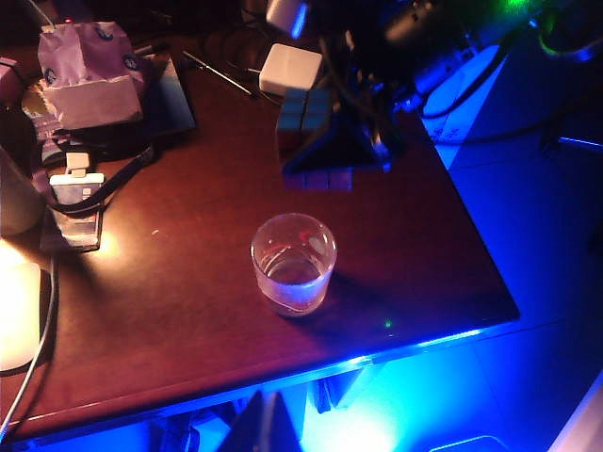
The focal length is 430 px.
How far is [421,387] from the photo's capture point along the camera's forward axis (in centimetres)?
119.8

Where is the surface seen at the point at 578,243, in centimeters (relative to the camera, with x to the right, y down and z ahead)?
(92.1, 5.6, 147.6)

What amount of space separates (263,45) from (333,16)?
43.4 cm

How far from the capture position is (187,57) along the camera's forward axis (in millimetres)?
654

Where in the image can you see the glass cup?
(293, 263)

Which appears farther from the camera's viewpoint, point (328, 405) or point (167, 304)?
point (328, 405)

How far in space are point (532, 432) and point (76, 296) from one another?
1202mm

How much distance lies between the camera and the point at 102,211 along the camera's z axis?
1.678ft

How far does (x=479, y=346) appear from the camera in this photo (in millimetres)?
1270

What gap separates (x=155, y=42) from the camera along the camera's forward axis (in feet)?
2.191

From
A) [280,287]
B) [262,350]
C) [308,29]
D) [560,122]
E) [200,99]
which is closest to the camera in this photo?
[308,29]

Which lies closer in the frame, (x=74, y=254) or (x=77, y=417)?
(x=77, y=417)

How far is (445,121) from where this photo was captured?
78.5 cm

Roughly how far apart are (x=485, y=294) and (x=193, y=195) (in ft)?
1.196

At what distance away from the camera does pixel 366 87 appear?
0.300 m

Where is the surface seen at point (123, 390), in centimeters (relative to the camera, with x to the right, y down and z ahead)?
(-17.8, 15.7, 41.3)

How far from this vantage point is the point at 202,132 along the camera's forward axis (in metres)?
0.585

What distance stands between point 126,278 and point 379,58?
0.350 meters
